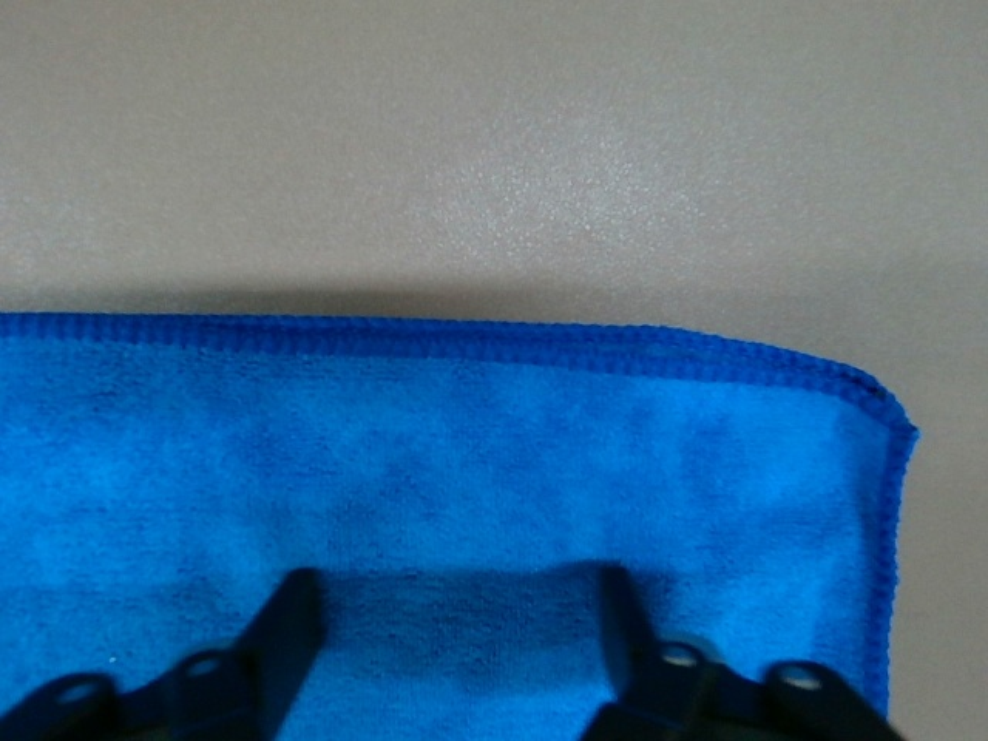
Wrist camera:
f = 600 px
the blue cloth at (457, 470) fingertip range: 45 mm
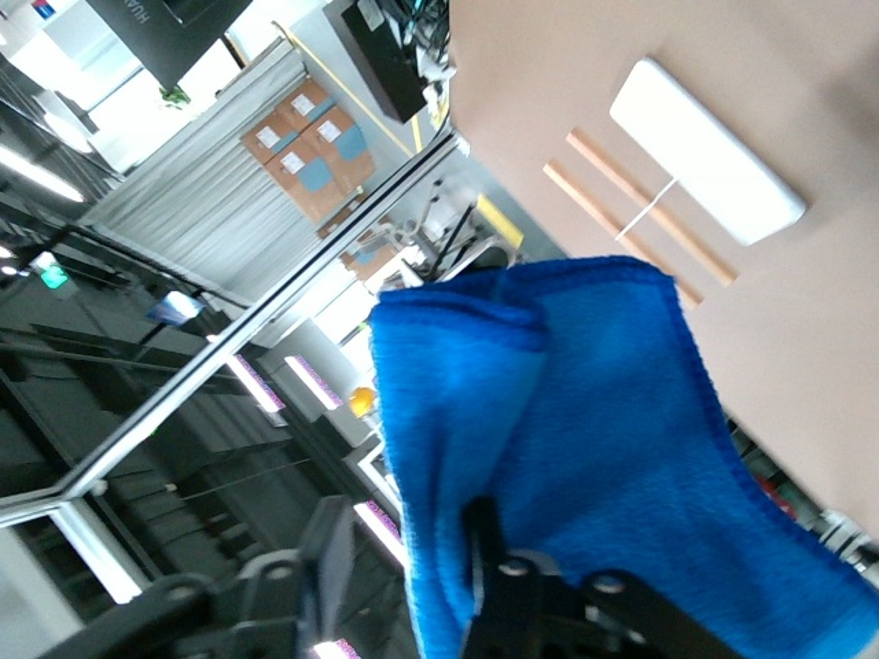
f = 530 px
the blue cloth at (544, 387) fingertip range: 60 mm
